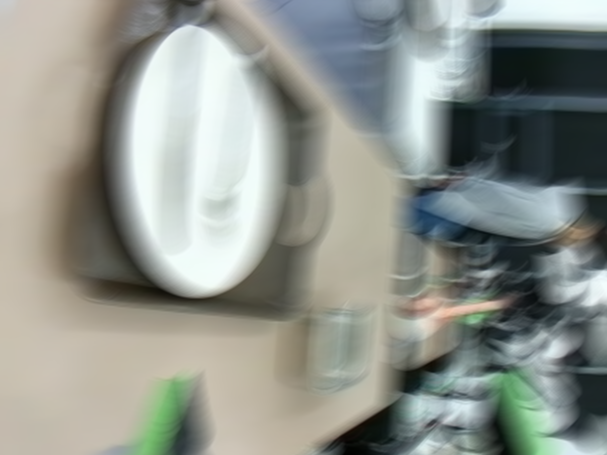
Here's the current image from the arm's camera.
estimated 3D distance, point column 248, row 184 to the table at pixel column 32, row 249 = 27 centimetres
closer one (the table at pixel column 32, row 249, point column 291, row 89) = The table at pixel column 32, row 249
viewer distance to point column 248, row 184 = 56 centimetres
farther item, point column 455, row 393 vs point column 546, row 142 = Point column 546, row 142
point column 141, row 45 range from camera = 42 centimetres
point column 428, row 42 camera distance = 166 centimetres
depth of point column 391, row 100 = 150 centimetres
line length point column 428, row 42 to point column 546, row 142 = 302 centimetres
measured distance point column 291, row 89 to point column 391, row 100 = 92 centimetres
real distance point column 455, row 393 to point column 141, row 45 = 227 centimetres
